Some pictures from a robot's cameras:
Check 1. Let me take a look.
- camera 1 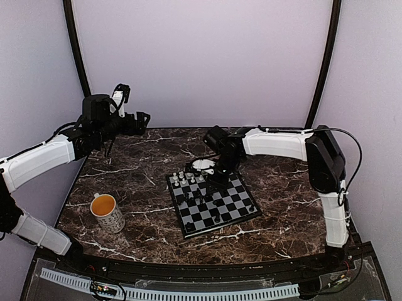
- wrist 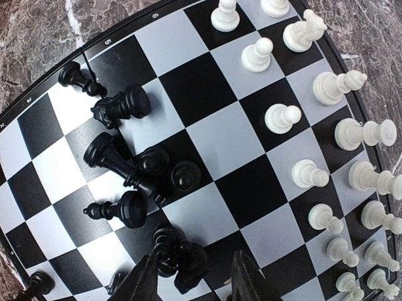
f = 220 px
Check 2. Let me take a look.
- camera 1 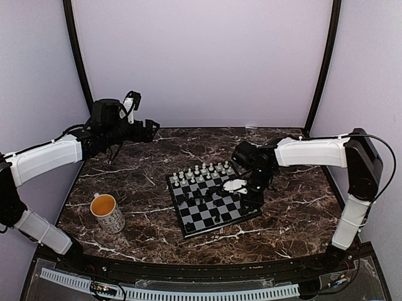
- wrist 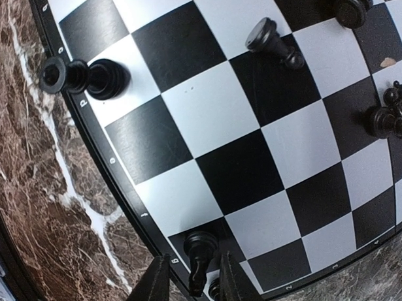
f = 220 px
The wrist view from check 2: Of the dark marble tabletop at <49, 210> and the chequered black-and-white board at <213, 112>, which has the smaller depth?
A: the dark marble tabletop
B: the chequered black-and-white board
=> B
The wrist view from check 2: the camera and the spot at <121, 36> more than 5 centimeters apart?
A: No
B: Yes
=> B
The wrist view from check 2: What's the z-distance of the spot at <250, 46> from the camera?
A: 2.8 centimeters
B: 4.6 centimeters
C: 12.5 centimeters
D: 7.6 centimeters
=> D
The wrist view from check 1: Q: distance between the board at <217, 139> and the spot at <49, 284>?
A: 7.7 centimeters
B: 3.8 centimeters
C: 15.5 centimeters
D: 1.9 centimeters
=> C
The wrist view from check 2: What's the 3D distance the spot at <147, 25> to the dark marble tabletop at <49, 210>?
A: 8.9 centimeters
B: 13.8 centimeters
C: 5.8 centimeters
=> B
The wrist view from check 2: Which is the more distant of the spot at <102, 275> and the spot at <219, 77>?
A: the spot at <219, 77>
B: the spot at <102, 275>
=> B
